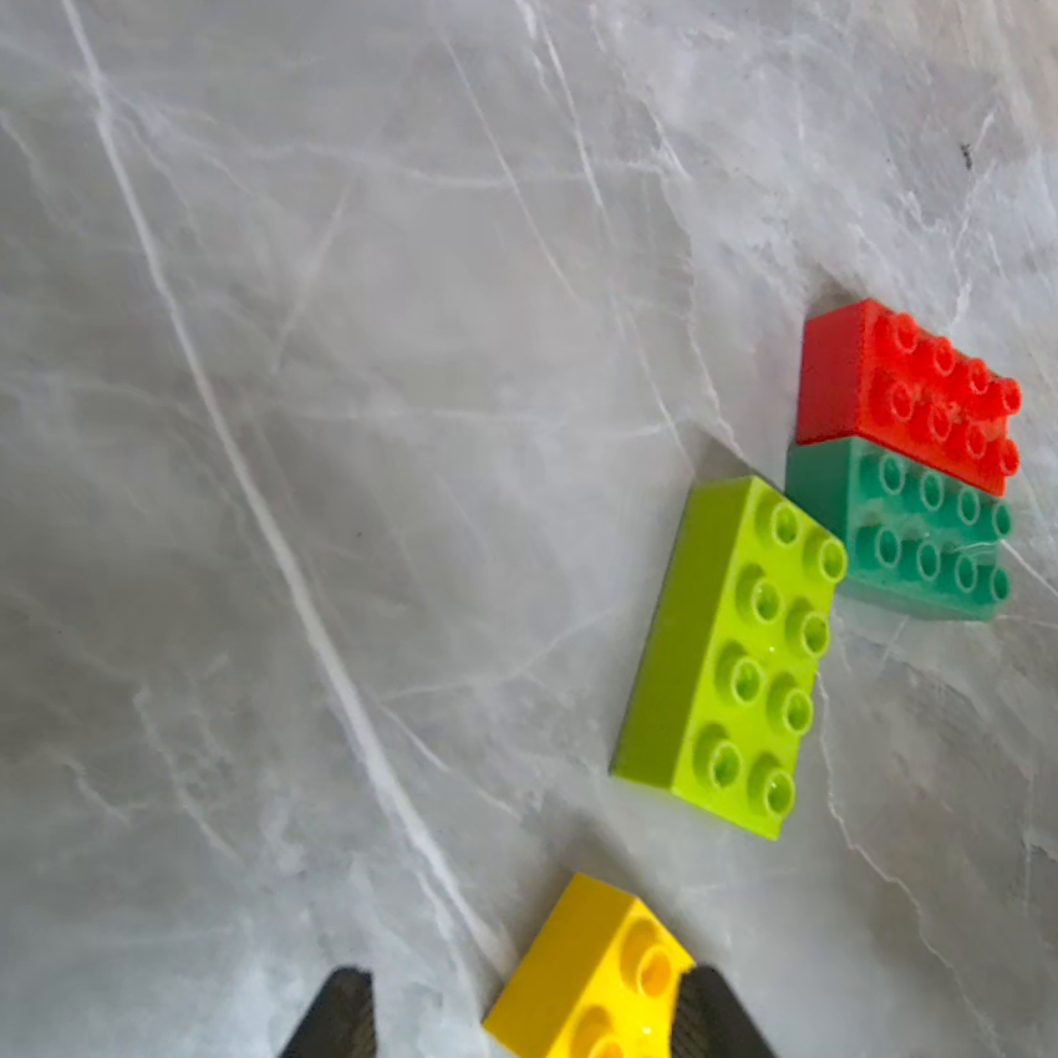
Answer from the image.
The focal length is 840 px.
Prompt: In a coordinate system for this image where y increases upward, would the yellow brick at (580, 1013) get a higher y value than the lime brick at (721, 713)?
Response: no

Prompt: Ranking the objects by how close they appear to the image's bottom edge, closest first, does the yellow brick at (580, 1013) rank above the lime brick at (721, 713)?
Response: yes

